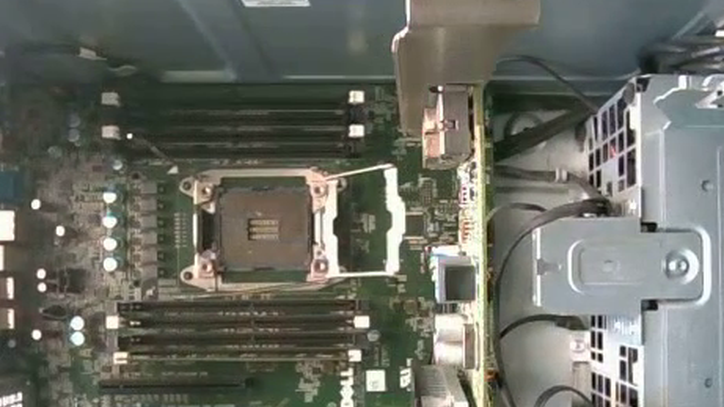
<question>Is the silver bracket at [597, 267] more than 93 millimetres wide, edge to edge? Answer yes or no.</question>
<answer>No.</answer>
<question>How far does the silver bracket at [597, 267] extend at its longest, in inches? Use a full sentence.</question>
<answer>The length of the silver bracket at [597, 267] is about 3.4 inches.</answer>
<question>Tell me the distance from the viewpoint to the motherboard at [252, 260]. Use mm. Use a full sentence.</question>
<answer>The motherboard at [252, 260] is at a depth of 382 millimetres.</answer>
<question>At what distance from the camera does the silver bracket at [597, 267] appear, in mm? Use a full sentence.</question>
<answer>From the viewpoint of this photo, the silver bracket at [597, 267] is 310 millimetres away.</answer>
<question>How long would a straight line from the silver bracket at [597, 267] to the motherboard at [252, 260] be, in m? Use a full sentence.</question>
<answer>The silver bracket at [597, 267] and the motherboard at [252, 260] are 0.206 metres apart.</answer>
